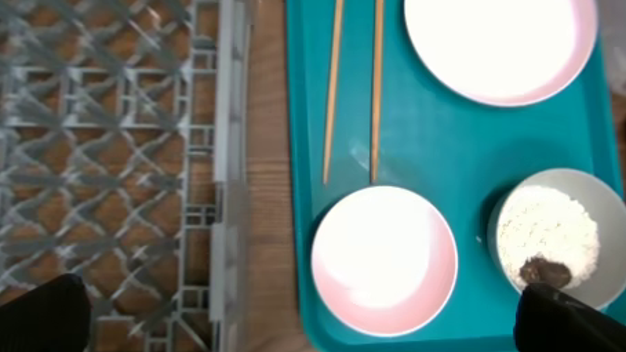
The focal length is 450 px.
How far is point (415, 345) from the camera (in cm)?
39.7
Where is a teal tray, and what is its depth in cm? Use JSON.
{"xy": [461, 147], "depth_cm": 42.5}
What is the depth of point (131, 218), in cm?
39.3
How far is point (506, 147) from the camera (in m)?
0.43
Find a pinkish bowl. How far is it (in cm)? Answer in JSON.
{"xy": [384, 246], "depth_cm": 40.4}
